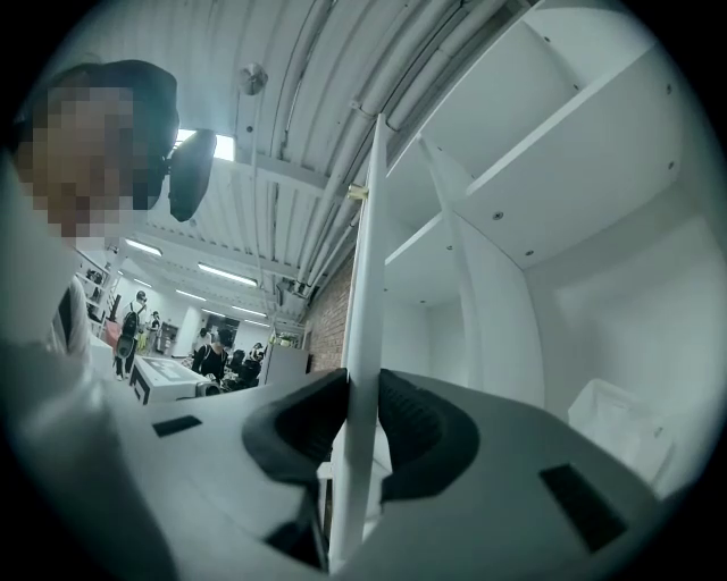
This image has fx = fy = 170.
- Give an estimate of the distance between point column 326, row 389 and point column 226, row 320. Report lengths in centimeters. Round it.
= 599
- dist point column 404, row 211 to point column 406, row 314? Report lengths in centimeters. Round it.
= 34
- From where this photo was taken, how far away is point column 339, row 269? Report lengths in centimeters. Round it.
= 206
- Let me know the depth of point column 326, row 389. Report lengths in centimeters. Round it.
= 8
